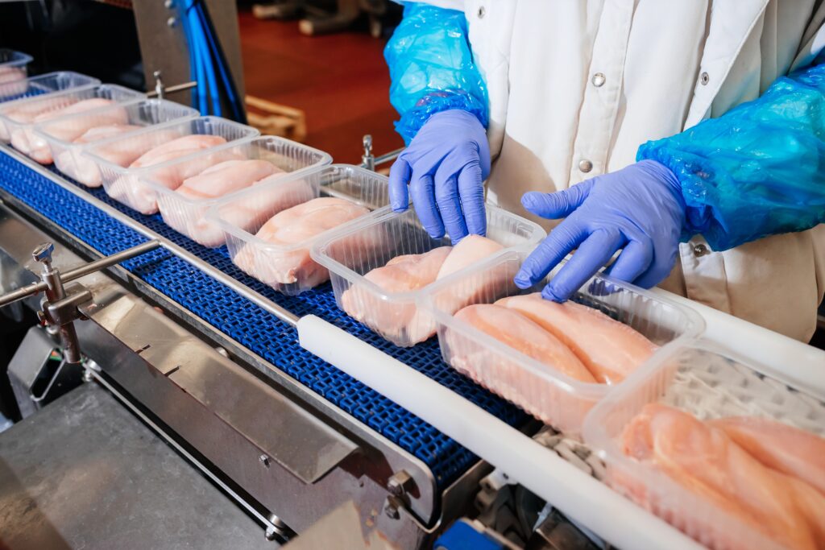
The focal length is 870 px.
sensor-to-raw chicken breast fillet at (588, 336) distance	715 mm
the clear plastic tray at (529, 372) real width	144 mm
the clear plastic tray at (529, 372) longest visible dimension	222 mm
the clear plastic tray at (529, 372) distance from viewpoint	673 mm
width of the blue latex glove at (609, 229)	108 mm
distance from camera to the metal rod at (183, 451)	856 mm
